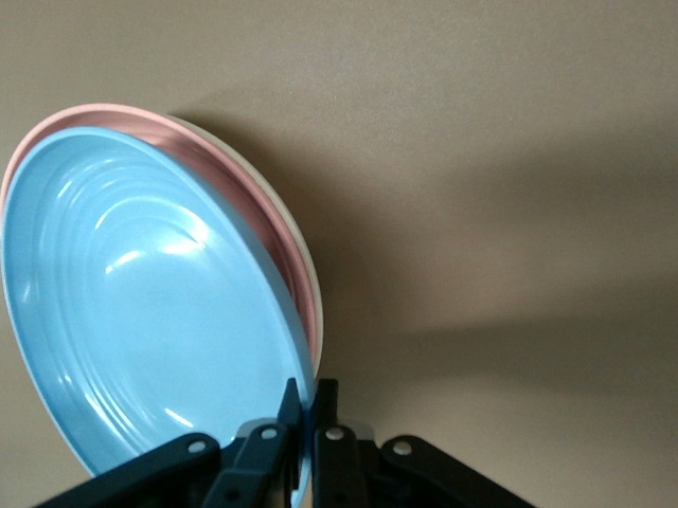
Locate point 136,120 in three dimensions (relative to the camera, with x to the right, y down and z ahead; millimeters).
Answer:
(-85, -56, 169)

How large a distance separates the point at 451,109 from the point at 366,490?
14.8cm

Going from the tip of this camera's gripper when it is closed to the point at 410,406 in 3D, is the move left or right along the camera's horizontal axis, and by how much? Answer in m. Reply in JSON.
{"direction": "right", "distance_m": 0.048}

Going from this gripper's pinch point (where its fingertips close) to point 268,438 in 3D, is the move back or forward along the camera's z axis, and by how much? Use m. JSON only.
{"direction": "back", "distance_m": 0.049}

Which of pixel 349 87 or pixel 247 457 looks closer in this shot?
pixel 247 457

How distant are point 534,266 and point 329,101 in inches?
4.68

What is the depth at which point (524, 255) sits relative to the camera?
0.181m

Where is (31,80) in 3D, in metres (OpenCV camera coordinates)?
(-0.187, -0.105, 0.245)

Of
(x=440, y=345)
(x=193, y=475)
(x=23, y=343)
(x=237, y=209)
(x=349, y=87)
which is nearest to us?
(x=193, y=475)

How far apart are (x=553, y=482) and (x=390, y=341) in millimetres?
108

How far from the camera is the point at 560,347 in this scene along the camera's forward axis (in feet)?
0.609

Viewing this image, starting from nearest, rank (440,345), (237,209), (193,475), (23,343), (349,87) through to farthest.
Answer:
1. (193,475)
2. (237,209)
3. (349,87)
4. (440,345)
5. (23,343)

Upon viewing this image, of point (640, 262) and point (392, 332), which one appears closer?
point (640, 262)

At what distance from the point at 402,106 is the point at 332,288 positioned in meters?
0.096

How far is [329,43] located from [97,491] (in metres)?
0.181

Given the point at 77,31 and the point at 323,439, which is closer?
the point at 323,439

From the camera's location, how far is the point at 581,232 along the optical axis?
0.171 m

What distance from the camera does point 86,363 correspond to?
0.232m

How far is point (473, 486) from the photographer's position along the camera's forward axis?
9.5 cm

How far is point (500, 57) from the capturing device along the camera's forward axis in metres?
0.163

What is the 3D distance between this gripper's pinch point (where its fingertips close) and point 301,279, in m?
0.051

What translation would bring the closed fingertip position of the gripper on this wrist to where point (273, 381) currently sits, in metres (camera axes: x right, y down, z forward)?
(-0.018, -0.006, 0.010)

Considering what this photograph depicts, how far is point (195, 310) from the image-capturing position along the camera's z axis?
20.3cm

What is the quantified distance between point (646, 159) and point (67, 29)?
29.3cm

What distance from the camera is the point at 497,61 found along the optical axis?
0.164 m

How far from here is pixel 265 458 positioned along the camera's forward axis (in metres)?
0.106

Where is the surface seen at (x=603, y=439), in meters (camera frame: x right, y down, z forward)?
(0.124, 0.087, 0.192)
